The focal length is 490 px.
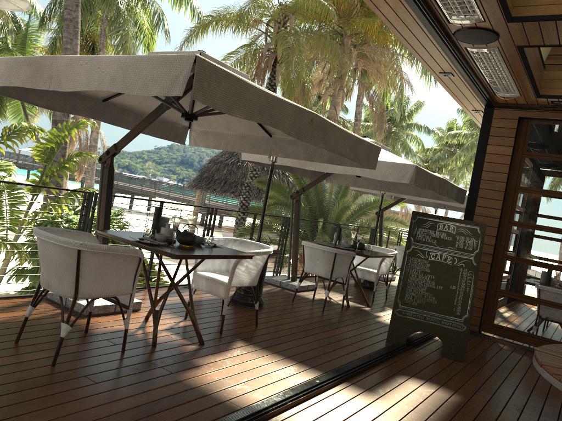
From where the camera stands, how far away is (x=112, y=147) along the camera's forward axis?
4440 mm

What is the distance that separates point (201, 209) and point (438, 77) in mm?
33727

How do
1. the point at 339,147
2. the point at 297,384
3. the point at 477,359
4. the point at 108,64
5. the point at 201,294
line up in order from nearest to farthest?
the point at 108,64 < the point at 297,384 < the point at 339,147 < the point at 477,359 < the point at 201,294

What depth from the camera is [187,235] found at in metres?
3.84

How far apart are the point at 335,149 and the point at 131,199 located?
150 ft

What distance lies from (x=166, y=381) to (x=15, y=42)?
3360 centimetres

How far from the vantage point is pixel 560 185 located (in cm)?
602

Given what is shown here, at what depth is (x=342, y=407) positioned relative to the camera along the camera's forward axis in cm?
317

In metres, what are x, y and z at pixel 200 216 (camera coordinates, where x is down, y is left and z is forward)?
(1.69, 9.00, 54.49)

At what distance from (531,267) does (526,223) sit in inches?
22.0

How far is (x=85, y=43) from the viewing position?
77.6 ft

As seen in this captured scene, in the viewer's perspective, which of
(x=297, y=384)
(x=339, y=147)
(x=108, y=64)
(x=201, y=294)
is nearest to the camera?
(x=108, y=64)

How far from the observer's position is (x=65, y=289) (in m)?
3.04

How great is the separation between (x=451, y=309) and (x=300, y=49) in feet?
27.6

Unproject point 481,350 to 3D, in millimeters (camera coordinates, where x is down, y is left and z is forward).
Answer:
(1665, -2234, 5420)

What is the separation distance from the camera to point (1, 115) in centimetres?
3083

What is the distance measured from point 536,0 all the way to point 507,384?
323 cm

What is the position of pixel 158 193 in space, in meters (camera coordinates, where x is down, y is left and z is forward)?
(-0.68, 10.40, 41.46)

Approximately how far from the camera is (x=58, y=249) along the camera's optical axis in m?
2.99

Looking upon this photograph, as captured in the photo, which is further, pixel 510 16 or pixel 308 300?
pixel 308 300

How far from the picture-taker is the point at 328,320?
547 centimetres

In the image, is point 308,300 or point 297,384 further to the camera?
point 308,300

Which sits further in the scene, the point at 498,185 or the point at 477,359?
the point at 498,185
